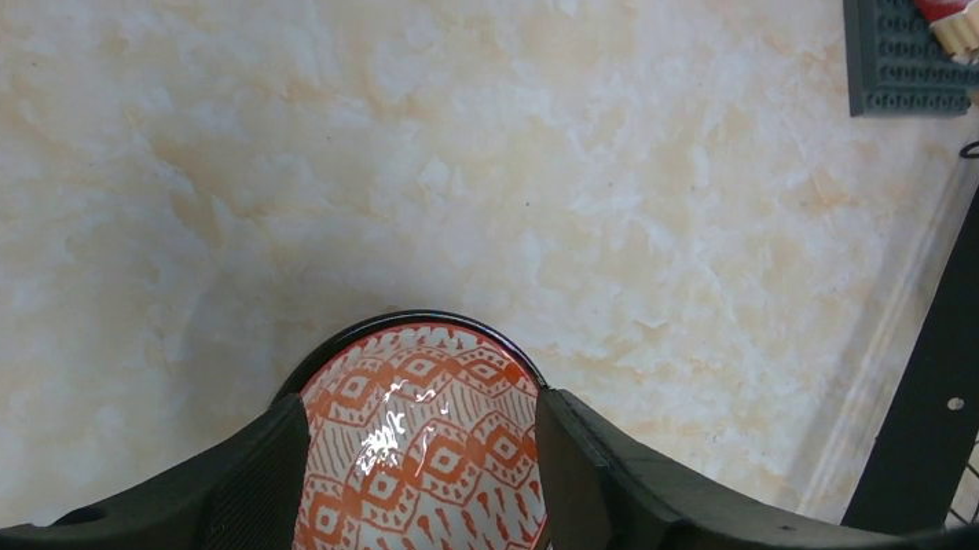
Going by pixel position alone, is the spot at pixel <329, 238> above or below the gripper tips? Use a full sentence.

In the shot, the spot at pixel <329, 238> is above the gripper tips.

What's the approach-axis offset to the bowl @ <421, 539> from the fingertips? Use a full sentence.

Along the tool axis, the bowl @ <421, 539> sits beyond the tool tip by 1.5 centimetres.

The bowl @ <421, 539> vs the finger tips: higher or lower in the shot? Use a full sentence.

The bowl @ <421, 539> is lower in the shot.

